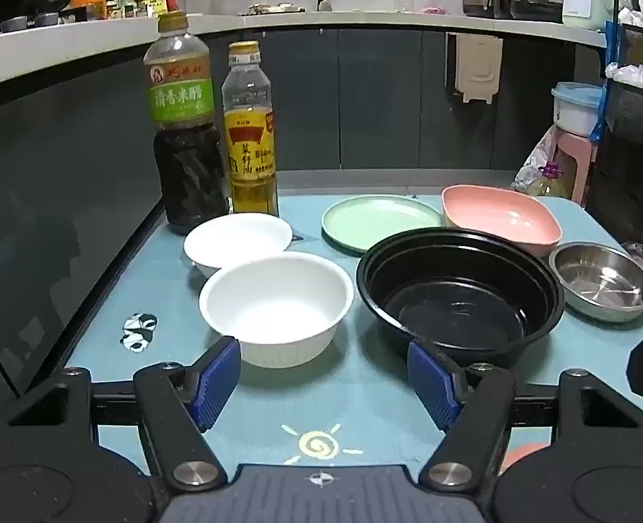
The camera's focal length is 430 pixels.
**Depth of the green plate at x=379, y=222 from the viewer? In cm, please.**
That's 50.8cm.

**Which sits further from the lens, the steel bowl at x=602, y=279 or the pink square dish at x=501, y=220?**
the pink square dish

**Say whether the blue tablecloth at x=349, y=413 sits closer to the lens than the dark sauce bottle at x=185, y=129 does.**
yes

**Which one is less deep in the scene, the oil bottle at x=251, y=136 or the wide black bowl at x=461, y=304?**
The wide black bowl, by the look of it.

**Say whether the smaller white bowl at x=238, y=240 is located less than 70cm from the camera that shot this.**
yes

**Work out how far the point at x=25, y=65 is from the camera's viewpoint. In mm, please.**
Roughly 344mm from the viewpoint.

